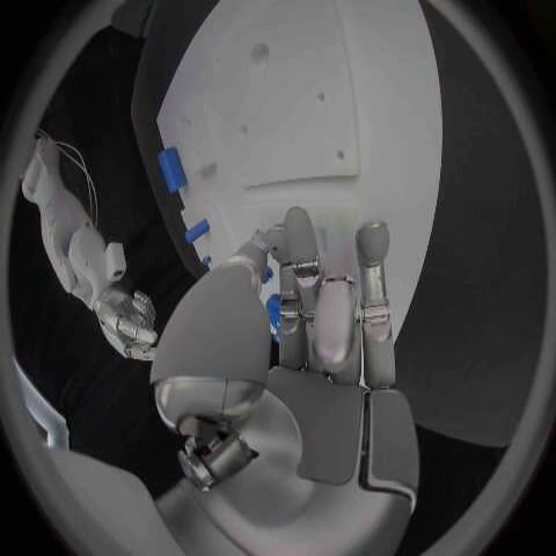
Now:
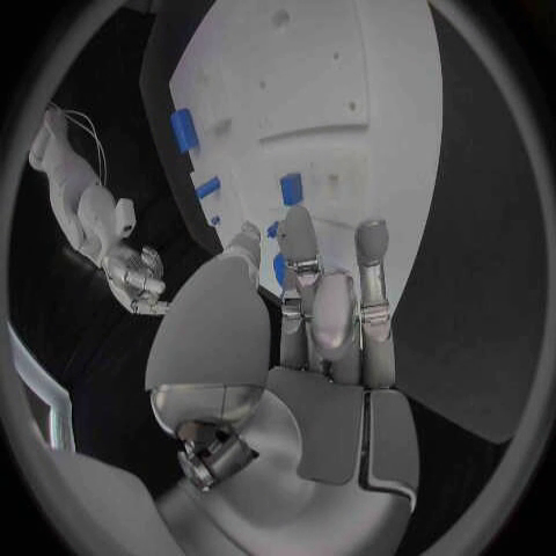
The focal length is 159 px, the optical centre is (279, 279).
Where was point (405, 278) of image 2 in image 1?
[400, 321]
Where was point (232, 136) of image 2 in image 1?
[218, 180]
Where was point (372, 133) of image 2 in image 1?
[363, 183]
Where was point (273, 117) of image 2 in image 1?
[259, 165]
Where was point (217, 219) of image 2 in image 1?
[208, 259]
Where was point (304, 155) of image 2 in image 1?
[291, 206]
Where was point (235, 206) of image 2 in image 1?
[226, 250]
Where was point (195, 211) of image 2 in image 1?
[187, 247]
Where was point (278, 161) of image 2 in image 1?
[266, 210]
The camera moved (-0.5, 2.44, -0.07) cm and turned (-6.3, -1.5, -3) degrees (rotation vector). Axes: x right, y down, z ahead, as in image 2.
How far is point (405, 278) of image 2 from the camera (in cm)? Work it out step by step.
Match in image 1: (400, 321)
Lens distortion: too large to triangulate
Depth by eye ≈ 12.1 cm
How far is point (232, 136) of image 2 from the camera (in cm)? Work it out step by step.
Match in image 1: (218, 180)
Lens distortion: too large to triangulate
Depth by eye ≈ 16.3 cm
